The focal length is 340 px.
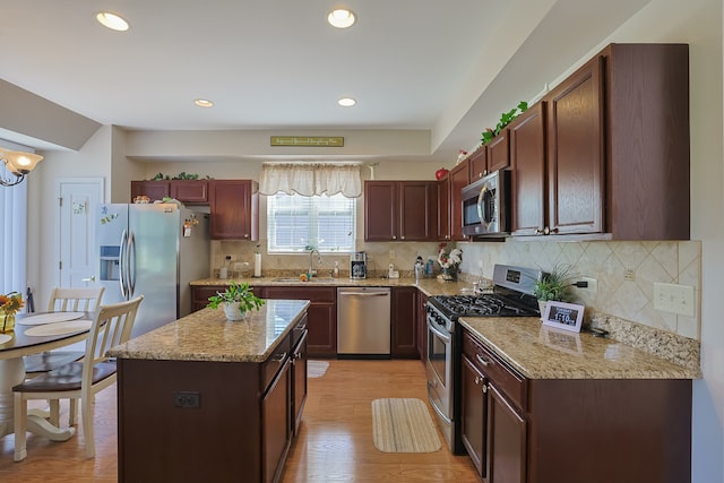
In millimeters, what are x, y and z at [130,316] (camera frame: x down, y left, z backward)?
(530, 1642, -2379)

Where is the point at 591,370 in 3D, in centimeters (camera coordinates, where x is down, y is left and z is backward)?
(49, -87, -128)

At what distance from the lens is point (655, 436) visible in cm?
129

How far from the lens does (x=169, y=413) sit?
4.90 feet

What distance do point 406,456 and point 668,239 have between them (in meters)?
1.88

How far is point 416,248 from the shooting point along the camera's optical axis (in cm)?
454

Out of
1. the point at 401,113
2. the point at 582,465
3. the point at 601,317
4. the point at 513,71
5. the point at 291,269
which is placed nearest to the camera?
the point at 582,465

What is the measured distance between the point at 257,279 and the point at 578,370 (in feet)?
12.1

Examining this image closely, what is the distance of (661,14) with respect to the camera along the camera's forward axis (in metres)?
1.44

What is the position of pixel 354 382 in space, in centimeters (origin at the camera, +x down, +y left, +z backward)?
(139, 7, -328)

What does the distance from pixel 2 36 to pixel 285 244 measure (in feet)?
10.1

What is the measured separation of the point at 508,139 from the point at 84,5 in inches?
106

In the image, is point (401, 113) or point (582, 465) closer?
point (582, 465)

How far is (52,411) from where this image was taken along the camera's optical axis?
7.86ft

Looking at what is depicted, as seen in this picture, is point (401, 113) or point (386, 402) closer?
point (386, 402)

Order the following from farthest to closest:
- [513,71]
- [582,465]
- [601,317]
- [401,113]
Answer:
[401,113] → [513,71] → [601,317] → [582,465]

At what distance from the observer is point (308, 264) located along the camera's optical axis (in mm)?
4582

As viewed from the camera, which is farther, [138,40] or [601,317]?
[138,40]

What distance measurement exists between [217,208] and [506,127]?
3493 mm

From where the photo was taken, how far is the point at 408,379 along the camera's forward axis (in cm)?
336

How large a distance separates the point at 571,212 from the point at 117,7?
9.06 feet

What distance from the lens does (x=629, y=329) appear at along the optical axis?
1.60 meters

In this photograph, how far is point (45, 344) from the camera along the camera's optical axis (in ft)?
6.62
